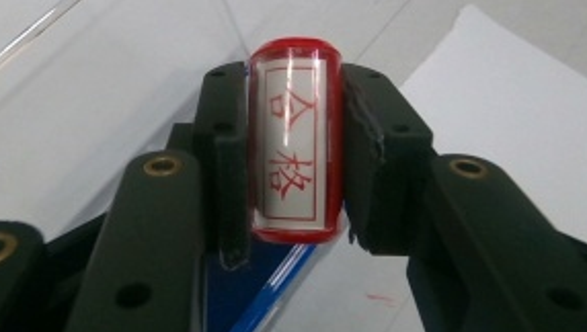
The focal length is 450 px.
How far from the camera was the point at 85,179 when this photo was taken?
0.707 feet

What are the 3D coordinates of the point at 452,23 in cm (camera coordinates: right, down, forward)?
(9.3, -8.4, 26.4)

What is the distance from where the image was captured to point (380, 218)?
0.295 ft

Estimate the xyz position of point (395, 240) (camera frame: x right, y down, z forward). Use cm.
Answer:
(2.0, 1.5, 9.2)

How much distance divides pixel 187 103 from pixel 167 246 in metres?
0.18

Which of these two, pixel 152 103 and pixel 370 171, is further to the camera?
pixel 152 103

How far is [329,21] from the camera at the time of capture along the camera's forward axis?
258mm

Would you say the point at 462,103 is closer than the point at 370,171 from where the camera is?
No

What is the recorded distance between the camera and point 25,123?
221 millimetres

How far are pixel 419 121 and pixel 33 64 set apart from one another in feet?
0.74

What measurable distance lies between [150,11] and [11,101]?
9.1 centimetres

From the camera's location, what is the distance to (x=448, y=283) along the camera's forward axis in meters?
0.08

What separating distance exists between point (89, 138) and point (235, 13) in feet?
0.36

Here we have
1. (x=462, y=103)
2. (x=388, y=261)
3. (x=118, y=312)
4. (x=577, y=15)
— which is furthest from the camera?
(x=577, y=15)

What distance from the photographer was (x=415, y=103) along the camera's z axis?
24.4cm

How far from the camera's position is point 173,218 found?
6.6 cm

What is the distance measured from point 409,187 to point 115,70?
0.20 meters

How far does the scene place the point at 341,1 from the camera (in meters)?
0.26

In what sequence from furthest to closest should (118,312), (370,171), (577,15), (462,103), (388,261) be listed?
1. (577,15)
2. (462,103)
3. (388,261)
4. (370,171)
5. (118,312)

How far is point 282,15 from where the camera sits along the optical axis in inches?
10.12

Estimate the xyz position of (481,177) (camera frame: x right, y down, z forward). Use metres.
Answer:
(0.032, 0.002, 0.079)

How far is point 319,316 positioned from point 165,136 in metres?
0.12

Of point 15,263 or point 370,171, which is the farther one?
point 370,171
